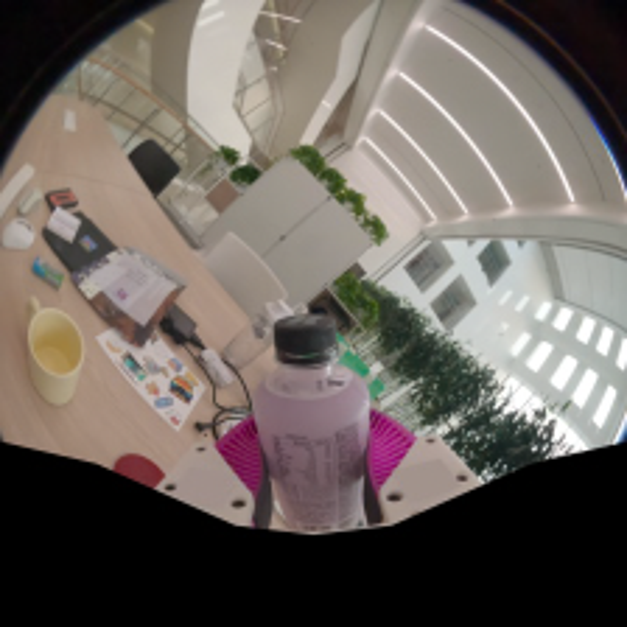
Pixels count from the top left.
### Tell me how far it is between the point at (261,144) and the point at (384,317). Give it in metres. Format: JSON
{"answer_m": 5.19}

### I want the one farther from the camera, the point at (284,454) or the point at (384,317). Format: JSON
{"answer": "point at (384,317)"}

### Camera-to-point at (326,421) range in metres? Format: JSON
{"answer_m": 0.09}

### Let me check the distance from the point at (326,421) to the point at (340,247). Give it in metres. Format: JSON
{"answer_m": 2.84}

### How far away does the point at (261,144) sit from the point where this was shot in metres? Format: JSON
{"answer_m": 5.05}

